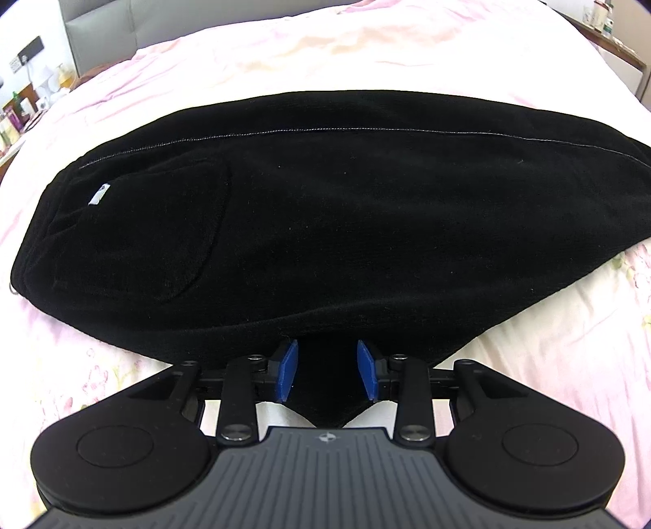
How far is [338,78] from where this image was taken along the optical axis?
13.71 inches

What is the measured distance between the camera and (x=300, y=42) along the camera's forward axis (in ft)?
1.267

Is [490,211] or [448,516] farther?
[490,211]

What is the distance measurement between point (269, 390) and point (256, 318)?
0.092 metres

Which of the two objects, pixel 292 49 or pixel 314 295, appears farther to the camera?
pixel 292 49

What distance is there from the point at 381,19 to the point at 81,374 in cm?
63.6

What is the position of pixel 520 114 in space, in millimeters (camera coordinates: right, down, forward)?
(229, -189, 279)

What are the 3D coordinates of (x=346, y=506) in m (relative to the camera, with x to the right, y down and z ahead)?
(0.003, 0.041, 0.042)

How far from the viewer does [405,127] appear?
0.858 feet

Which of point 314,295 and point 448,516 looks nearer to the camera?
point 448,516

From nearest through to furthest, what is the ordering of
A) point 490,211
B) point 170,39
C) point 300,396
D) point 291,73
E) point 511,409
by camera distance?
point 511,409 < point 300,396 < point 490,211 < point 291,73 < point 170,39

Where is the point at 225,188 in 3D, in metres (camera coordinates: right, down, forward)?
(-0.082, -0.064, 0.222)

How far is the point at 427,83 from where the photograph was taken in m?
0.342

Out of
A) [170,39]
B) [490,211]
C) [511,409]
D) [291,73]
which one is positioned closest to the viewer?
[511,409]

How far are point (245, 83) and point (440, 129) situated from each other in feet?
0.935

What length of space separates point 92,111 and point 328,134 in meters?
0.574

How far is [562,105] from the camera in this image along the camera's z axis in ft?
1.059

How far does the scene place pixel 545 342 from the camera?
0.167 metres

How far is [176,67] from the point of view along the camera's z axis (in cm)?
45.7

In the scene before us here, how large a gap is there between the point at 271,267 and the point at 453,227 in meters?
0.126

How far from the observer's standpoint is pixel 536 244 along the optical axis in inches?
7.61

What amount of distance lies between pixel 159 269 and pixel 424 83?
1.265ft

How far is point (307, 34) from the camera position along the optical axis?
386mm
